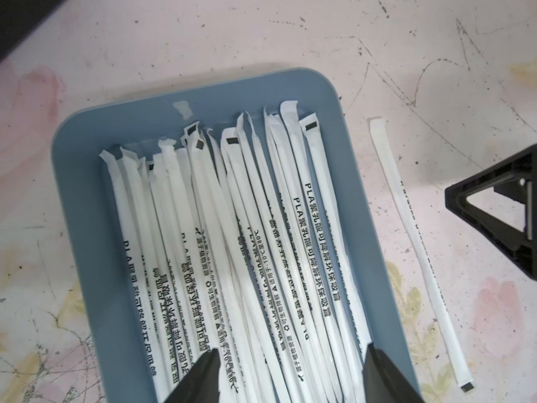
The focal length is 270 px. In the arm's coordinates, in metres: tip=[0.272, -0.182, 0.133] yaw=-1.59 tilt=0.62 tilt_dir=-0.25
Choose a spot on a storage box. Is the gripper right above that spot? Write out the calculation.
Storage box: at (84, 232)
Spot straight below the gripper: (271, 310)
Error right in the picture ~ -0.119 m
Error up in the picture ~ 0.052 m
Picture right, in the arm's axes = (cos(yaw), sin(yaw)) = (cos(-1.59), sin(-1.59)) = (-0.019, -1.000)
Picture up, in the arm's axes = (-sin(yaw), cos(yaw)) = (1.000, -0.019)
Move = error right * picture right + error up * picture up = -0.119 * (-0.019, -1.000) + 0.052 * (1.000, -0.019) = (0.054, 0.118) m
Goal = tip + move = (0.272, -0.182) + (0.054, 0.118) = (0.326, -0.064) m
Length of the move = sqrt(0.054**2 + 0.118**2) = 0.130 m
Lined up (within 0.02 m)? 0.130 >= 0.02, so no
